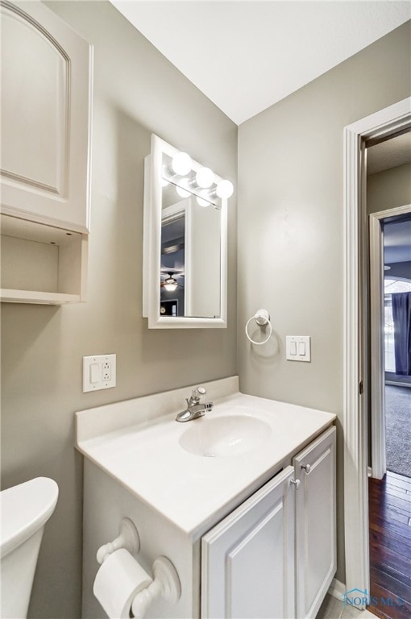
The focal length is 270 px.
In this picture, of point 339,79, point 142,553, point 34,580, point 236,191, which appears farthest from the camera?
point 236,191

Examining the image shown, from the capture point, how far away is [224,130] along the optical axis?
1615 millimetres

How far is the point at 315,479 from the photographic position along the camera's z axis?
105cm

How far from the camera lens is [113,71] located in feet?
3.57

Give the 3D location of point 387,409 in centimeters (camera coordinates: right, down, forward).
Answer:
(282, 155, 425)

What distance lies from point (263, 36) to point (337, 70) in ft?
1.34

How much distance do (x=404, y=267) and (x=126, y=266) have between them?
5.55 metres

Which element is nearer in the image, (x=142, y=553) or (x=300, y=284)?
(x=142, y=553)

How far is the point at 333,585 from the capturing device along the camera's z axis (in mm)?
1251

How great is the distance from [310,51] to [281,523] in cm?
190

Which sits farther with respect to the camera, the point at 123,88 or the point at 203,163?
the point at 203,163

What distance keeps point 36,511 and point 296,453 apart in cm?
79

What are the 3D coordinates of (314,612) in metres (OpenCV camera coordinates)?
(0.41, 1.15, 1.04)

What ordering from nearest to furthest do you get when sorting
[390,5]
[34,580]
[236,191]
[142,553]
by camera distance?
1. [142,553]
2. [34,580]
3. [390,5]
4. [236,191]

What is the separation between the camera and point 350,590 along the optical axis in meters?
1.21

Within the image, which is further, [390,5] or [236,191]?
[236,191]

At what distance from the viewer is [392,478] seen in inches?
88.5

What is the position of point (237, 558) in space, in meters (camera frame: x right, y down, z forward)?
(0.08, 0.61, 0.67)

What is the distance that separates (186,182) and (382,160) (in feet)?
5.87

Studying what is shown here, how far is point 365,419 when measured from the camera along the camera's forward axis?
1.28m

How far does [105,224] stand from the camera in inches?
41.1

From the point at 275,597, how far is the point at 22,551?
0.72 m

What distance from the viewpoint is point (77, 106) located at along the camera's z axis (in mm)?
751
